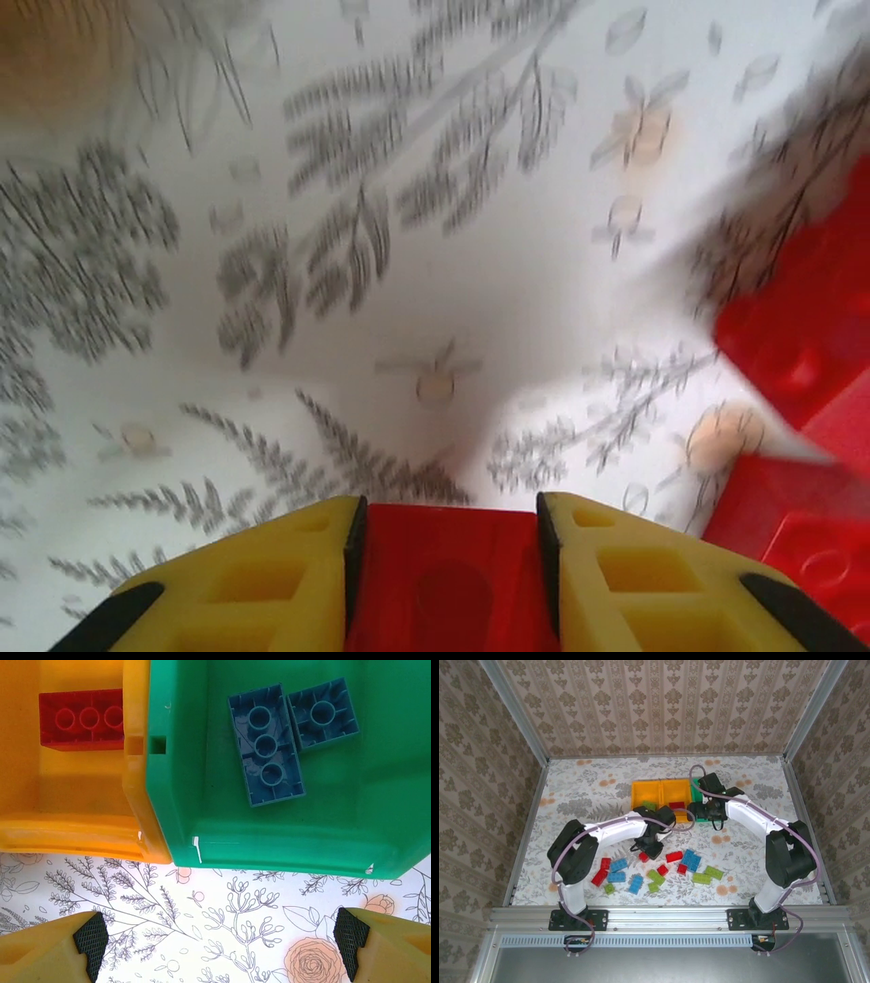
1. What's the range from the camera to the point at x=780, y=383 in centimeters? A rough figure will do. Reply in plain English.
The point at x=780, y=383 is at a depth of 8 centimetres.
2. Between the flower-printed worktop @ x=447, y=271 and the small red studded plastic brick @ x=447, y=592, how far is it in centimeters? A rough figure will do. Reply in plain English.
Measured in 3D, the distance from the small red studded plastic brick @ x=447, y=592 to the flower-printed worktop @ x=447, y=271 is 6 centimetres.
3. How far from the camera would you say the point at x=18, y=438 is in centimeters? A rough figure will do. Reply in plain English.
The distance from the camera to the point at x=18, y=438 is 13 centimetres.
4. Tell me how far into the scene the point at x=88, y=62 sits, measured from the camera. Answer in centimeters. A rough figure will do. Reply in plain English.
The distance from the camera to the point at x=88, y=62 comes out to 9 centimetres.
